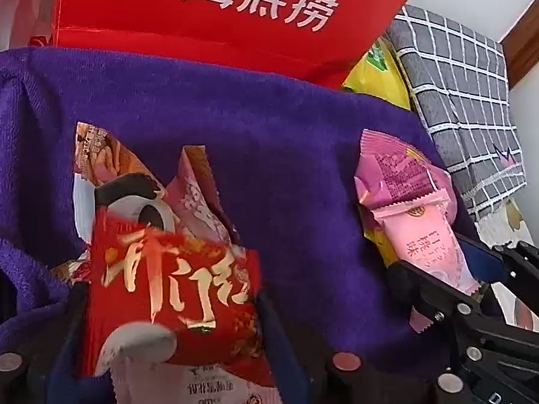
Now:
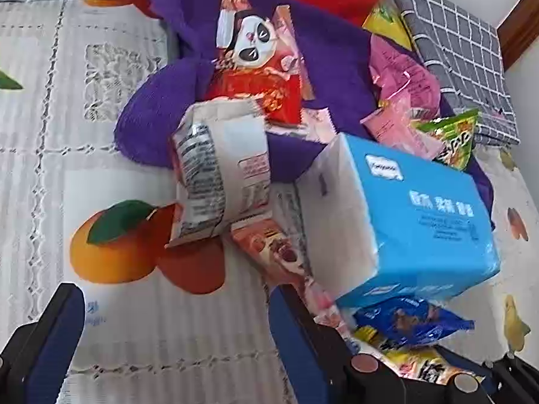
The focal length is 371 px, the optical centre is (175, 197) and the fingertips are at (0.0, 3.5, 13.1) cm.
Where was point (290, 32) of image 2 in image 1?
[206, 200]
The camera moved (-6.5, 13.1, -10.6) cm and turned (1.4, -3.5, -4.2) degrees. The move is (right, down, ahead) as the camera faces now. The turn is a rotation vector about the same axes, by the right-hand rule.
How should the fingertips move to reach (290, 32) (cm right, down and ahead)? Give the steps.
In image 1: (206, 200)
Lens distortion: too large to triangulate
Estimated depth ≈ 25.1 cm
Right of the camera ≈ 8.7 cm
Down from the camera ≈ -12.5 cm
Offset = (right, down, depth) - fingertips = (8.7, -12.5, 25.1) - (0.0, 3.5, 13.1) = (8.7, -16.0, 12.0) cm
Between the fingers? no
